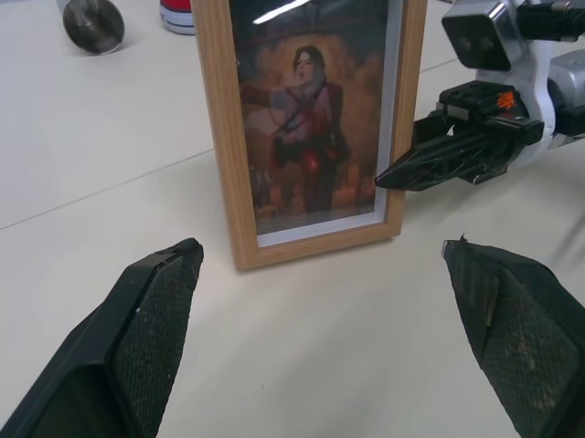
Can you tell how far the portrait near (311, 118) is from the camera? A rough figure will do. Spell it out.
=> Two hundred eleven millimetres.
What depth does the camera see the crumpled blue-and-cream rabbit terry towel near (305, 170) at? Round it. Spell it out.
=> Crumpled blue-and-cream rabbit terry towel not visible.
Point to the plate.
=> Not visible.
